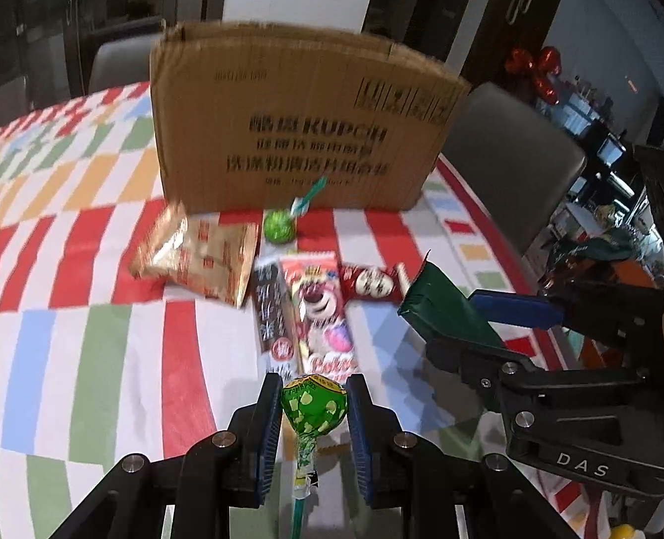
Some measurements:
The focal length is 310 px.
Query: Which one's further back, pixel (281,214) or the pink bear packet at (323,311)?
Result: pixel (281,214)
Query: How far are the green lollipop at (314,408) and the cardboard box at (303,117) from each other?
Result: around 0.184 m
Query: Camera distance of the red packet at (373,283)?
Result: around 0.214 m
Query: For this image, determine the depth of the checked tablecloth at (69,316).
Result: around 0.160 m
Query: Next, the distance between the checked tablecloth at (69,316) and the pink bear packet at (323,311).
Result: around 0.187 m
